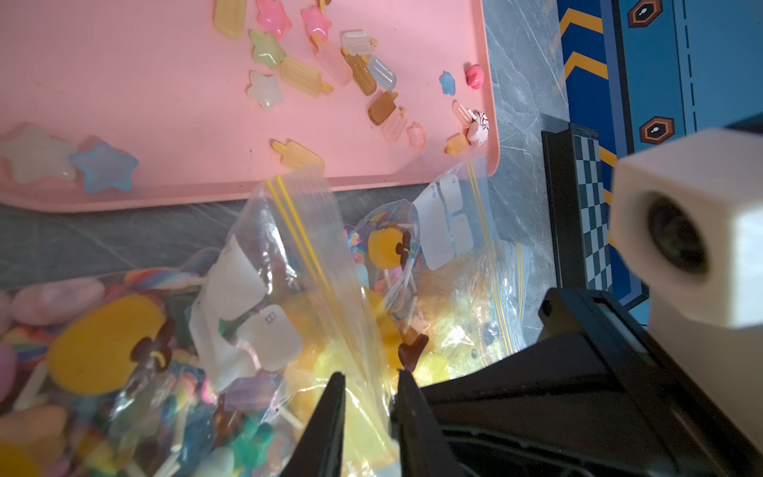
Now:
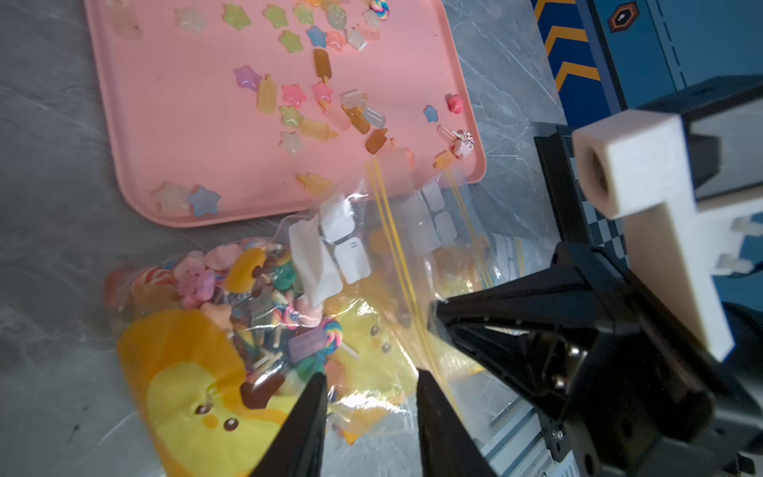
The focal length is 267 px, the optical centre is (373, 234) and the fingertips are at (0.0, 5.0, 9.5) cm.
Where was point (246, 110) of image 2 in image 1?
[196, 25]
